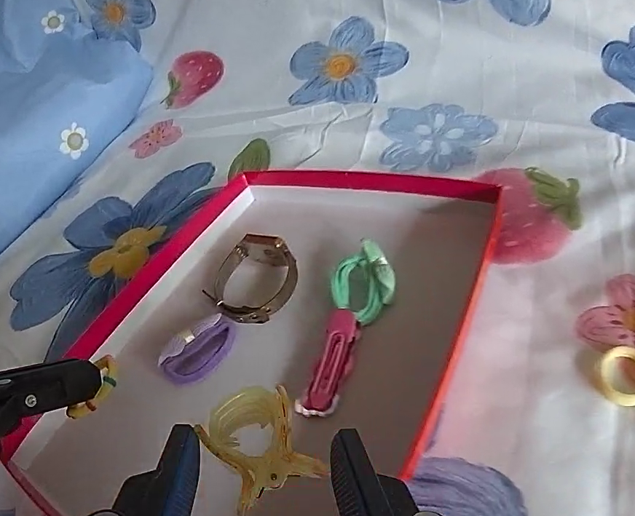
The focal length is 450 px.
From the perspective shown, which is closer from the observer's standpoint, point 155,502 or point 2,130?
point 155,502

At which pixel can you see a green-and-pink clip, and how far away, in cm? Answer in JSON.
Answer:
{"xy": [351, 326], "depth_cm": 22.8}

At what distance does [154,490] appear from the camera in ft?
0.25

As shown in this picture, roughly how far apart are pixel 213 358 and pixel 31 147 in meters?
0.48

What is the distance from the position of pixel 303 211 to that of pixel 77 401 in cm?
21.9

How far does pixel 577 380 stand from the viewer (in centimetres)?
19.8

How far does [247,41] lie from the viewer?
0.56m

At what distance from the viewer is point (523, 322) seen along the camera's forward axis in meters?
0.24

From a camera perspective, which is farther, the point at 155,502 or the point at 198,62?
the point at 198,62

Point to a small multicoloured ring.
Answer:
(100, 384)

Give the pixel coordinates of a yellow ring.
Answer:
(629, 377)

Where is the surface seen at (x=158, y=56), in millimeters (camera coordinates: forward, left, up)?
(640, 242, 334)

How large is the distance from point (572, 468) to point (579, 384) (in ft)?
0.16

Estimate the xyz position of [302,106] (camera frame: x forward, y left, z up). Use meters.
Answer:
(0.497, 0.014, 0.175)

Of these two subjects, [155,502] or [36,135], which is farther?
[36,135]

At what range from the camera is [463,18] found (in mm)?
430

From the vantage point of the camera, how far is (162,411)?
0.753 ft

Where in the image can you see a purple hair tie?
(198, 348)

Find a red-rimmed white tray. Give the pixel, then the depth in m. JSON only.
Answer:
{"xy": [410, 332], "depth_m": 0.230}

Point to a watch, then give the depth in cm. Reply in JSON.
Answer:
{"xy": [256, 279], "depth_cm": 29.6}

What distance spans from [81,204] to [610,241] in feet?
1.81

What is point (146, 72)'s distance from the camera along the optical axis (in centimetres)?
64.7

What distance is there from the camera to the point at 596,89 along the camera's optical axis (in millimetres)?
383
